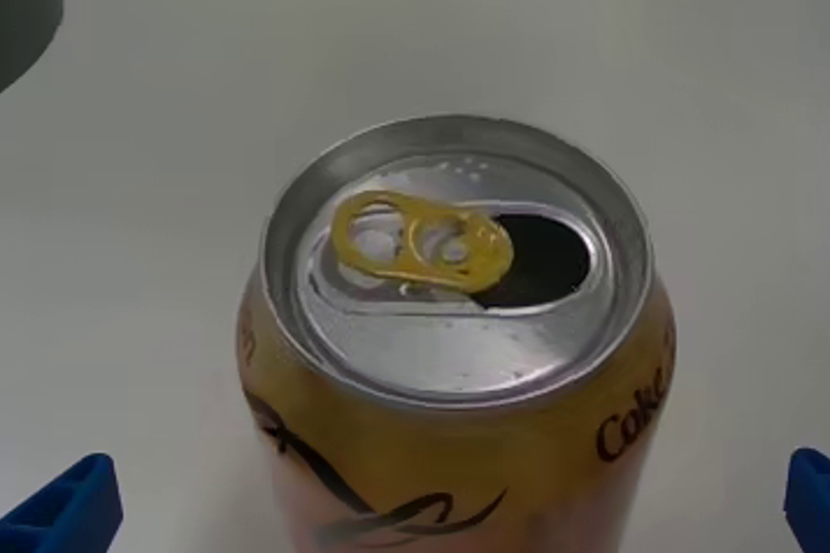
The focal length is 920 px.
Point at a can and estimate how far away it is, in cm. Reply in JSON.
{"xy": [461, 386], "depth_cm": 11.7}
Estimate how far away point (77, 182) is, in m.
0.316
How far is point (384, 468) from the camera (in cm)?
11.9
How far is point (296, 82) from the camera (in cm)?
35.4
